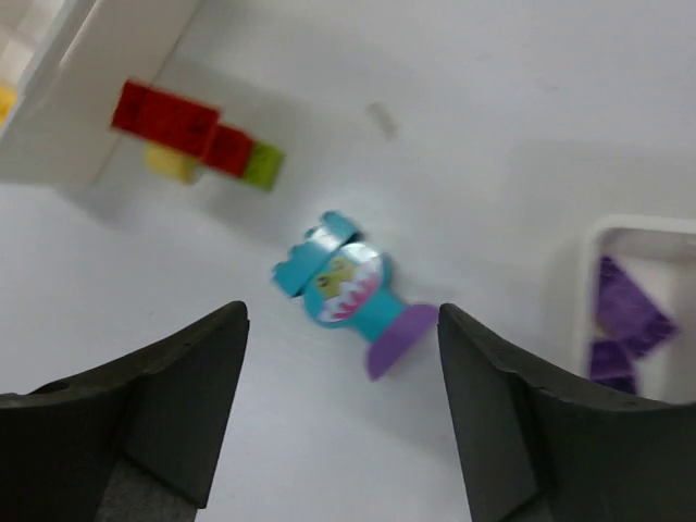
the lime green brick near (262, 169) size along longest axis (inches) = 1.2
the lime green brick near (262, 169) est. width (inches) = 0.8
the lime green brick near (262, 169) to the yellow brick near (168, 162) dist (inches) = 2.9
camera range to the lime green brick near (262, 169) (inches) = 11.8
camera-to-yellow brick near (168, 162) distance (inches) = 12.2
